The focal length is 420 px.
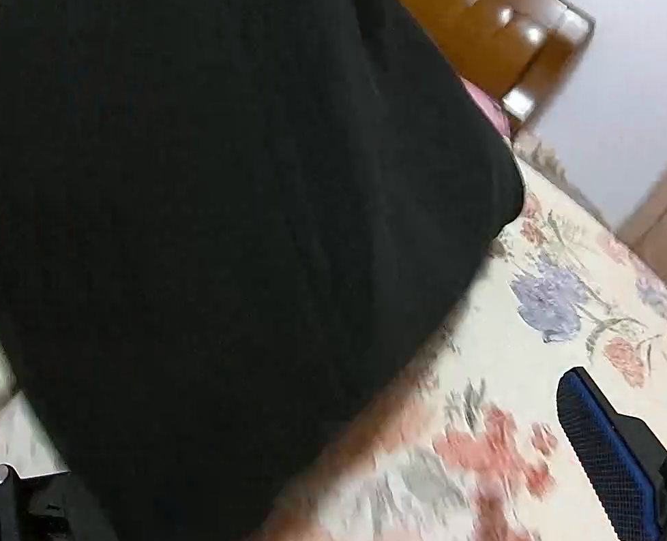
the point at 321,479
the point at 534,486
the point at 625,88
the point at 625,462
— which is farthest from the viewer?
the point at 625,88

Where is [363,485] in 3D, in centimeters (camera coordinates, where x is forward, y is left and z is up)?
(13.7, -0.9, -7.7)

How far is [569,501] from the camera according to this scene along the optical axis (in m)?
0.16

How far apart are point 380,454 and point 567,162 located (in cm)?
183.0

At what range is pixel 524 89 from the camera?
1.48 m

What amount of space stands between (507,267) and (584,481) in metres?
0.16

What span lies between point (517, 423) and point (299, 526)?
0.396ft

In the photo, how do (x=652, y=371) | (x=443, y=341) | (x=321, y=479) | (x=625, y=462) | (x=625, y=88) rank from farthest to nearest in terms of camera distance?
(x=625, y=88) → (x=652, y=371) → (x=443, y=341) → (x=321, y=479) → (x=625, y=462)

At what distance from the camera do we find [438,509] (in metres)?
0.14

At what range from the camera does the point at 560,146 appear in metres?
1.58

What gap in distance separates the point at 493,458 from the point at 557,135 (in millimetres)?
1797

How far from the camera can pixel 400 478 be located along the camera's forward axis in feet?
0.47

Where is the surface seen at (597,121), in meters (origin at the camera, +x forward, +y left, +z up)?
(1.445, -1.099, 0.638)

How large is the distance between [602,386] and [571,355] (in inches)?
1.27

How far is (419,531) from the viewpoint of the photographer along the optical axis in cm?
12.9

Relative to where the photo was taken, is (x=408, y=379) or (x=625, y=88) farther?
(x=625, y=88)

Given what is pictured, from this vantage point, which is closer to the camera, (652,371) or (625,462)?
(625,462)

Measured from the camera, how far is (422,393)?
0.18 metres

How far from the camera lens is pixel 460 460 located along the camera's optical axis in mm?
158

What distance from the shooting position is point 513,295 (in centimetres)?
26.2

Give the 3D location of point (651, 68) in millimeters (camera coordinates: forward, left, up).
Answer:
(1220, -1282, 850)

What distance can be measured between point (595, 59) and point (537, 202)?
1504mm

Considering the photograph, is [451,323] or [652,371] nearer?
[451,323]
